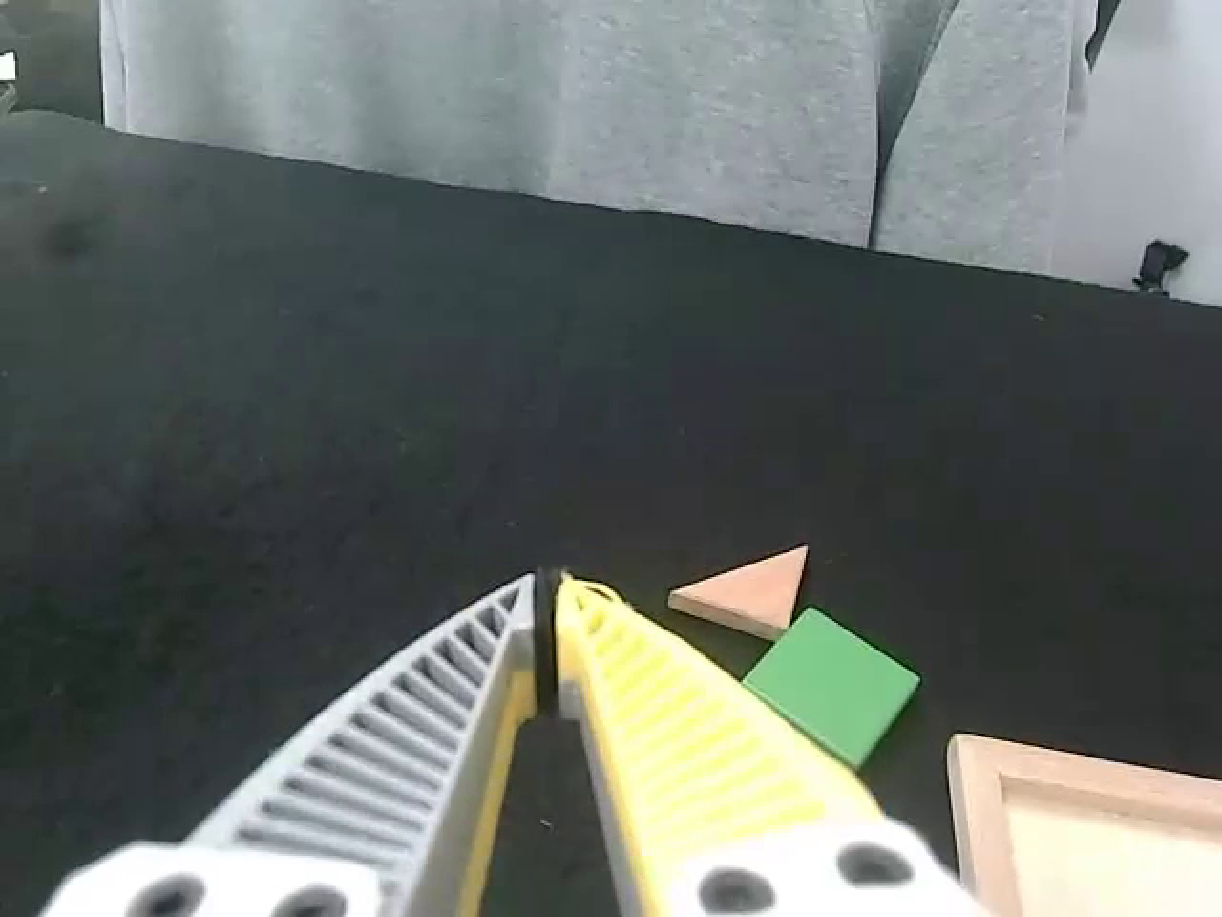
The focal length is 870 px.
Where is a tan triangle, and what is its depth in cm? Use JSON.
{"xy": [751, 591], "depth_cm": 24.5}
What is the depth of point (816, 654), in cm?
22.9
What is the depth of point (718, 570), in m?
0.258
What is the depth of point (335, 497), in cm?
27.2
